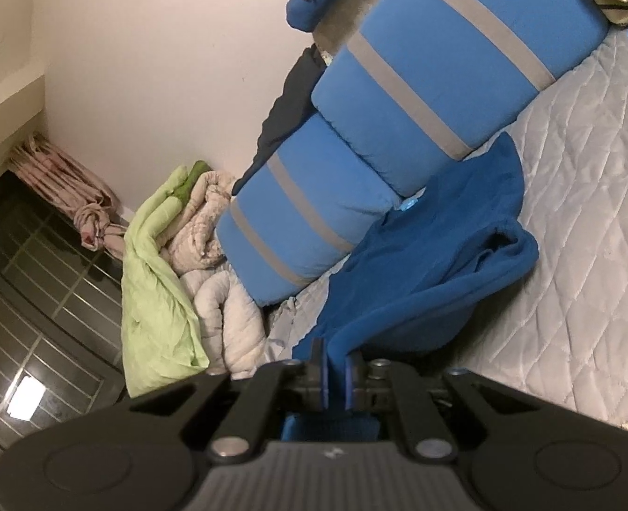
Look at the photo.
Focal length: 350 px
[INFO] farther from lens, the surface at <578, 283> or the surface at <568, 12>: surface at <568, 12>
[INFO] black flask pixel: not visible
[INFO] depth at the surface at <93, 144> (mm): 1499
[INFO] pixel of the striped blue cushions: <427, 101>
